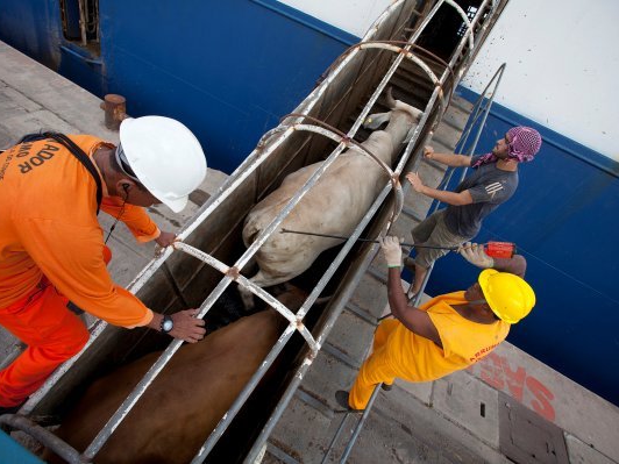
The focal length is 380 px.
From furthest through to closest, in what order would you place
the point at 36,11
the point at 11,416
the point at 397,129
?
the point at 36,11, the point at 397,129, the point at 11,416

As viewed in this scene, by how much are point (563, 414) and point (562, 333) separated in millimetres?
1955

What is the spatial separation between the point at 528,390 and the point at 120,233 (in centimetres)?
600

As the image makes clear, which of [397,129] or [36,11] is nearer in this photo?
[397,129]

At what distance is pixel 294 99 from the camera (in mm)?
6737

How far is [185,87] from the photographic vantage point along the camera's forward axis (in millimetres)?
7455

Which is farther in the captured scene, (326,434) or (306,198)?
(306,198)

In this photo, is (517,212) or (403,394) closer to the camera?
(403,394)

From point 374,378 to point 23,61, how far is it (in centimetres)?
788

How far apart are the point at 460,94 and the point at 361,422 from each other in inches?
210

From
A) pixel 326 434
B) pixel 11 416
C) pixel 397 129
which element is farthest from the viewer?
pixel 397 129

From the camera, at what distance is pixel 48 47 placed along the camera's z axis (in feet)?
26.8

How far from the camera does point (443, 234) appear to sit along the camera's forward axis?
4.01 m

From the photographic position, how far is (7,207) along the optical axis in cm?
158

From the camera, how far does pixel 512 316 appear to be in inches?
90.8

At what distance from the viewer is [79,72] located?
332 inches

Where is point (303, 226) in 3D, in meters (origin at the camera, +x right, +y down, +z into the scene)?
(-0.05, -0.05, 2.97)

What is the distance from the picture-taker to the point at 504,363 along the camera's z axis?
19.1ft

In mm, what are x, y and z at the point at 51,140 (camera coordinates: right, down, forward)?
(-1243, -444, 1778)

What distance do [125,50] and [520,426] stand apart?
9.46 m

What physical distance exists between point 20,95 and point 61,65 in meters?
3.40

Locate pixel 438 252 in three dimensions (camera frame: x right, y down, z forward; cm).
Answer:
(139, 23, 411)

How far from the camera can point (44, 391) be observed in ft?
5.74
